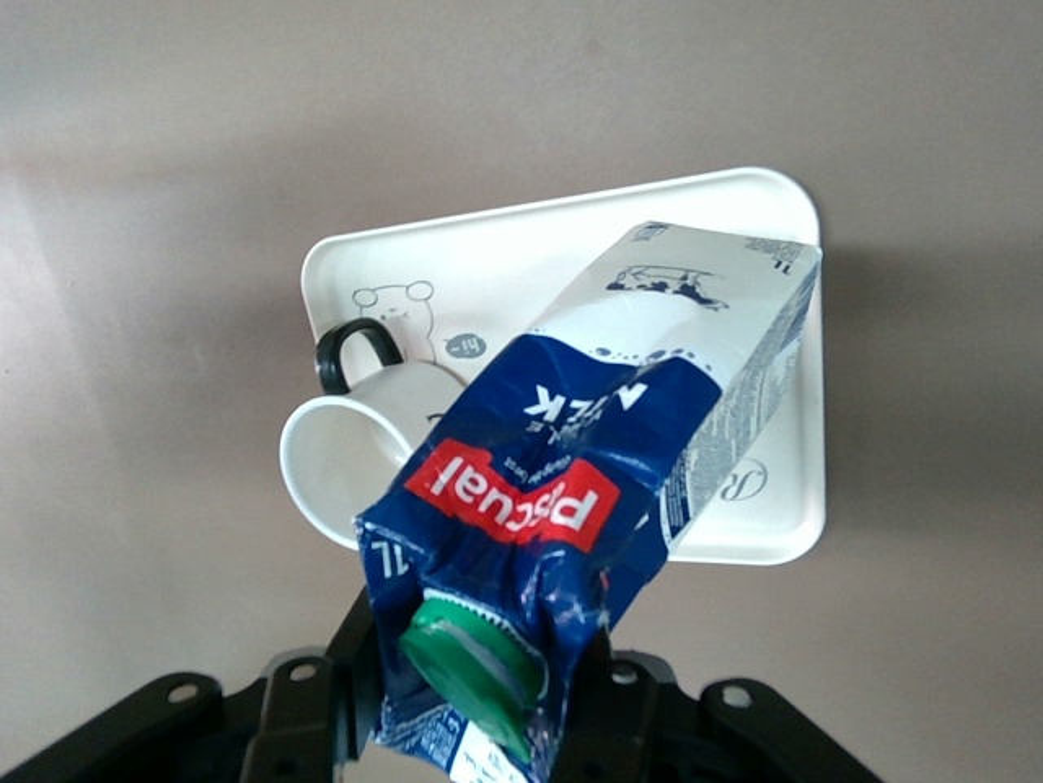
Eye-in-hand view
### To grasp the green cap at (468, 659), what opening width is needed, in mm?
28 mm

